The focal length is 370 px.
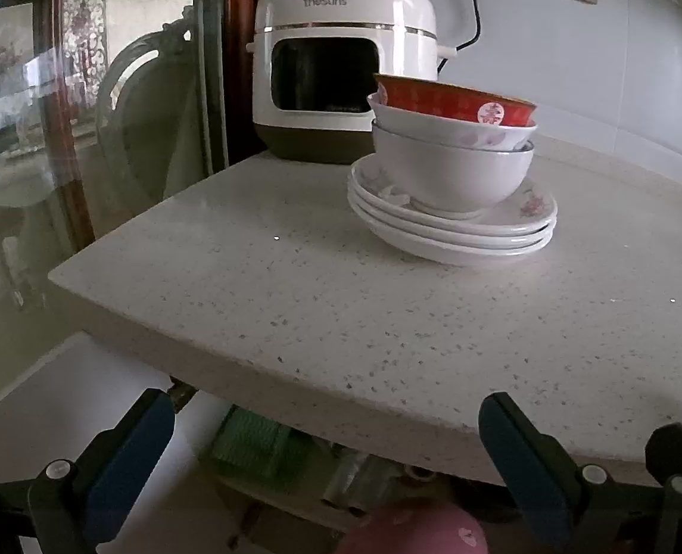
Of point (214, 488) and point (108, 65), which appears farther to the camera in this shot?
point (214, 488)

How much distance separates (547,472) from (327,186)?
1.003 feet

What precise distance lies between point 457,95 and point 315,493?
0.440 metres

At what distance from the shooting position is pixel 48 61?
0.783ft

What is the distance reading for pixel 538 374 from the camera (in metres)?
0.154

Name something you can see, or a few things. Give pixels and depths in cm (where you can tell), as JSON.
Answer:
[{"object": "glass door", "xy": [3, 144]}, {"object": "white rice cooker", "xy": [343, 61], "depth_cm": 31.3}, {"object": "white bowl", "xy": [450, 170], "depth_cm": 19.7}, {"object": "floral bowl", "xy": [457, 127], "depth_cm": 17.8}, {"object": "speckled counter", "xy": [391, 317], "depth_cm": 18.7}]

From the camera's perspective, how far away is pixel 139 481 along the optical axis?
0.246 feet

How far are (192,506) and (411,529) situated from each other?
33.2 cm

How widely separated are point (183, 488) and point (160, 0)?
66.2 centimetres

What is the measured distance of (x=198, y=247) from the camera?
239mm

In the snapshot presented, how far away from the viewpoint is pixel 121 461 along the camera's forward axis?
0.069m

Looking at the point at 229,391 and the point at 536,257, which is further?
the point at 536,257

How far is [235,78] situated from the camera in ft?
1.633

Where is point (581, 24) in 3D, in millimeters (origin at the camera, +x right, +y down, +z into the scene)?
(403, -418, 401)

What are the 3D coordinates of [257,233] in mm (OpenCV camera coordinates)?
(-59, -31, 256)

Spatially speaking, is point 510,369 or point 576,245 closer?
point 510,369

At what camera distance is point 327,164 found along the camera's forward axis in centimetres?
39.6

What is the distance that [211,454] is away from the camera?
42.2 centimetres
